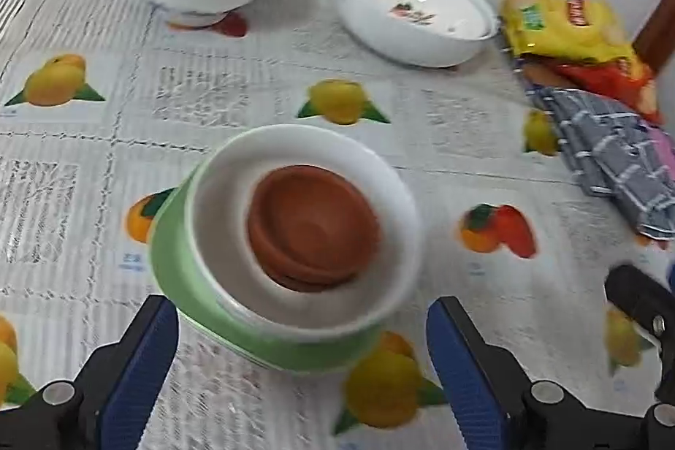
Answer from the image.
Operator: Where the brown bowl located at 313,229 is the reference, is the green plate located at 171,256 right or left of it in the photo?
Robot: Left.
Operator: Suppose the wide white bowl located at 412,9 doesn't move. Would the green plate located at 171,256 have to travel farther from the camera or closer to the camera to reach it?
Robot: Farther.
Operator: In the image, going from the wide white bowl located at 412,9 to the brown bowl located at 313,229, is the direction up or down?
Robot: Down.
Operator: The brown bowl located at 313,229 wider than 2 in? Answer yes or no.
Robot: Yes.
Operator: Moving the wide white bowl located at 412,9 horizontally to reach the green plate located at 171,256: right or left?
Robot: Left.
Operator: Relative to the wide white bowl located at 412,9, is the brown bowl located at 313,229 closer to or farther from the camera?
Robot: Closer.
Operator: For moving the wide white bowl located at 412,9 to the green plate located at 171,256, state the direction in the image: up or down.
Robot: Down.
